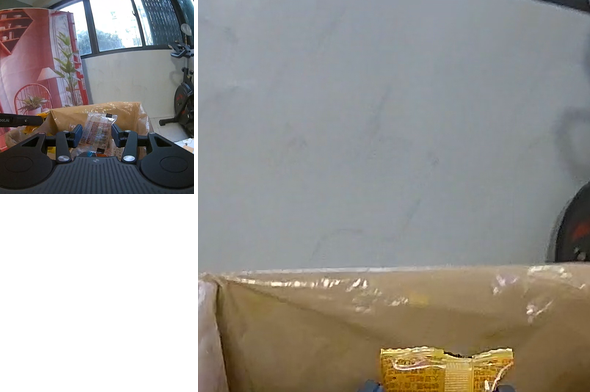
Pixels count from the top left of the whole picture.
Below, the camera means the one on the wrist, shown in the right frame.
As for the spot at pixel (304,18) and the open cardboard box at (445,306), the farther away is the spot at pixel (304,18).
As for the spot at pixel (366,6) and the spot at pixel (414,381), the farther away is the spot at pixel (366,6).
As for the spot at pixel (289,277) and the spot at pixel (309,201), the farther away is the spot at pixel (309,201).
As for the spot at pixel (400,114) and the spot at pixel (450,340), the farther away is the spot at pixel (400,114).
Measured in 3D, the distance from the spot at pixel (400,114) to the open cardboard box at (445,306) is 134 centimeters.
The distance separating the spot at pixel (366,6) and the spot at pixel (414,381) is roughly 147 centimeters.
